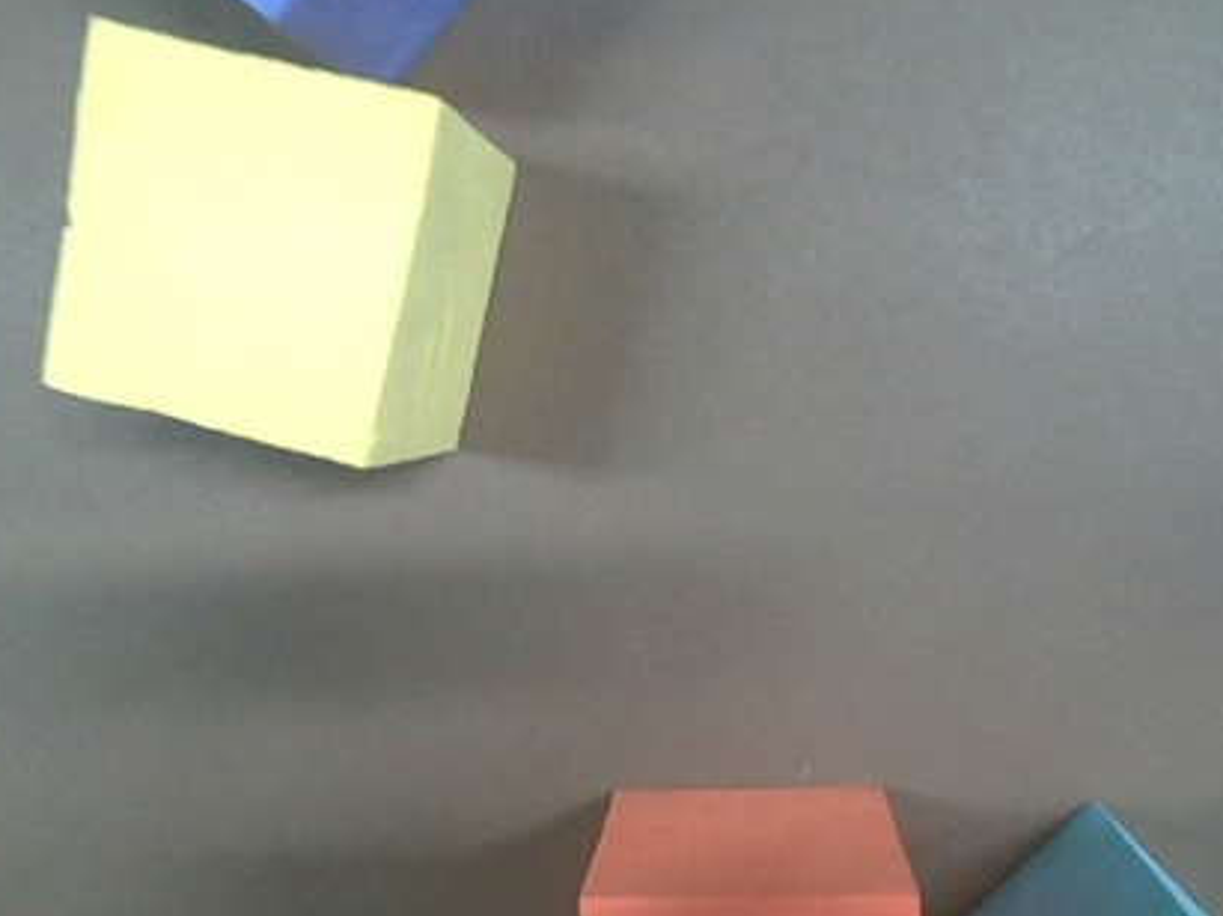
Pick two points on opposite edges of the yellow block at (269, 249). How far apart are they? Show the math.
True size ~ 6.2 cm
Edges: (227, 433), (310, 70)
Apparent size = sqrt((310 - 227)**2 + (433 - 70)**2) = 372 px
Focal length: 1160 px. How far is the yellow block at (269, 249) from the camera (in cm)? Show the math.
Depth = focal length * true size / apparent size = 1160 * 6.2 / 372 = 19.3 cm
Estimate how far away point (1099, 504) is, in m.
0.25
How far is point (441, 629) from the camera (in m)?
0.26
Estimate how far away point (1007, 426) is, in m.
0.25
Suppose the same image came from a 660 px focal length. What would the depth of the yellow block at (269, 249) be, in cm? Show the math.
Depth = focal length * true size / apparent size = 660 * 6.2 / 372 = 11.0 cm
